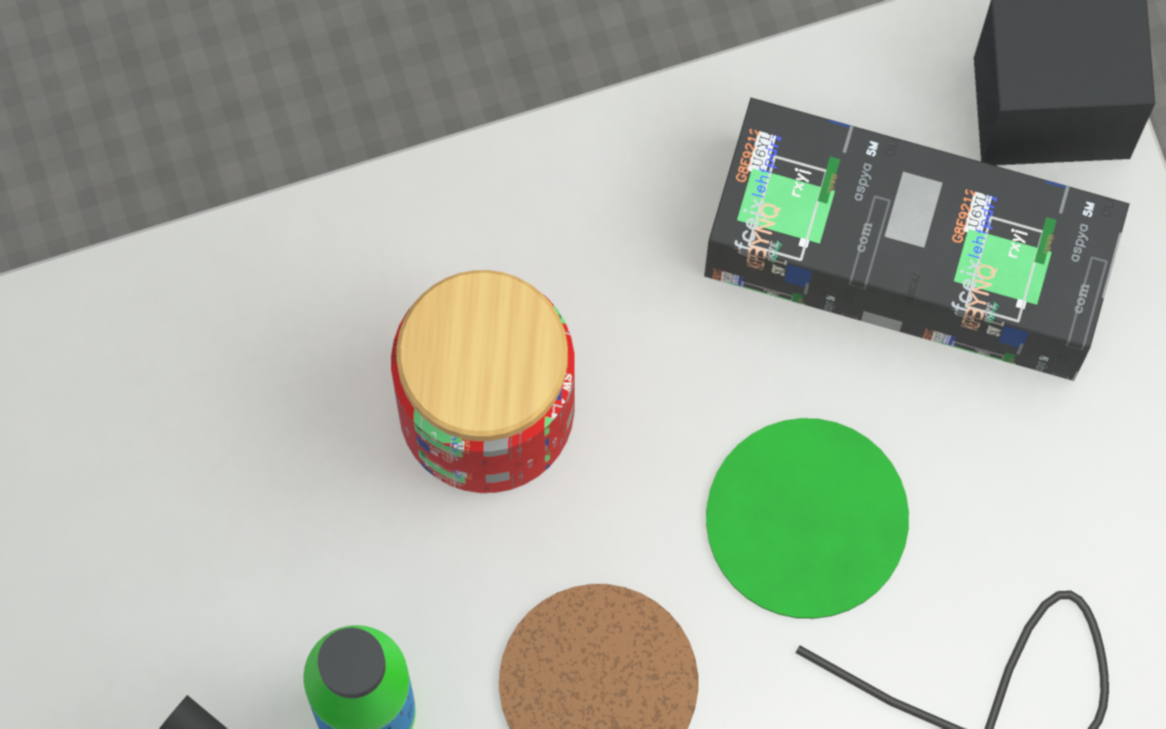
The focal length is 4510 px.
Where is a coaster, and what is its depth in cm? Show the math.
Position in the image: (807, 518)
Endpoints: (706, 518), (908, 518)
Apparent span = 908 - 706 = 202 px
True span ≈ 9.7 cm
Depth = focal length · true span / apparent span = 4510 · 9.7 / 202 = 216.6 cm
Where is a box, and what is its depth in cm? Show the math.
Position in the image: (915, 239)
Endpoints: (724, 186), (1105, 293)
Apparent span = √((1105 - 724)² + (293 - 186)²) = 396 px
True span ≈ 18.6 cm
Depth = focal length · true span / apparent span = 4510 · 18.6 / 396 = 211.8 cm
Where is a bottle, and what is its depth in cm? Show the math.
Position in the image: (359, 681)
Endpoints: (303, 677), (409, 677)
Apparent span = 409 - 303 = 106 px
True span ≈ 4.8 cm
Depth = focal length · true span / apparent span = 4510 · 4.8 / 106 = 204.2 cm
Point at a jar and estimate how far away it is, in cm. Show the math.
Position in the image: (484, 381)
Endpoints: (393, 381), (574, 381)
Apparent span = 574 - 393 = 181 px
True span ≈ 8.4 cm
Depth = focal length · true span / apparent span = 4510 · 8.4 / 181 = 209.3 cm
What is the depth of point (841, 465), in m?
2.17
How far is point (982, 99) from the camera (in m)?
2.19
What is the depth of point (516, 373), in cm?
206.1
